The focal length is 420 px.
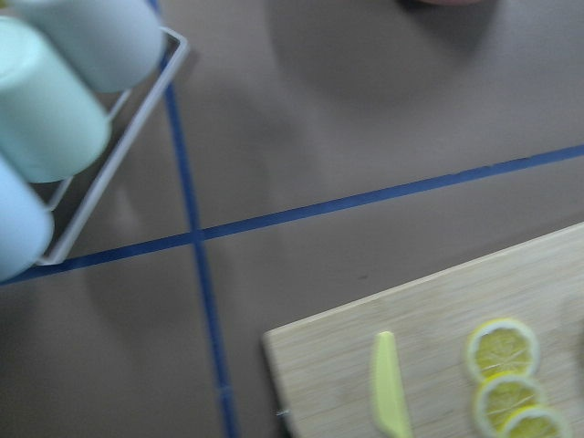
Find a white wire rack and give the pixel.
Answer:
[128,139]

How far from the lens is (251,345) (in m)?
0.367

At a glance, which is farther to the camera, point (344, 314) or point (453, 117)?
point (453, 117)

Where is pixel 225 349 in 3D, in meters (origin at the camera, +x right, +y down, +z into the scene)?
(-0.057, 0.110, 0.367)

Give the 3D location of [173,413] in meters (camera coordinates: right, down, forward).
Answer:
(-0.101, 0.164, 0.361)

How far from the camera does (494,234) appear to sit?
37.6cm

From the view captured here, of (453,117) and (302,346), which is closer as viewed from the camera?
(302,346)

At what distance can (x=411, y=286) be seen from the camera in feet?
1.180

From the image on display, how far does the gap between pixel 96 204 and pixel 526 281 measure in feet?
1.240

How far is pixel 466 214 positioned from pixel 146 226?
284 mm

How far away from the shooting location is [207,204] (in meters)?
0.378

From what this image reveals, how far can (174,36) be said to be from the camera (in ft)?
1.283

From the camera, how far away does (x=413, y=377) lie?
1.157 feet

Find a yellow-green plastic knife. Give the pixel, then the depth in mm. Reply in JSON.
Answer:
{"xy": [391, 389], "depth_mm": 352}

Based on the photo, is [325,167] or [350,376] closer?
[350,376]

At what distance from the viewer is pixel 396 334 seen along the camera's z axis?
0.356m

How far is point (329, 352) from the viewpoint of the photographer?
0.355 metres

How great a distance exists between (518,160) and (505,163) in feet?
0.043

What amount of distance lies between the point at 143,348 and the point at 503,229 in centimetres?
33.1
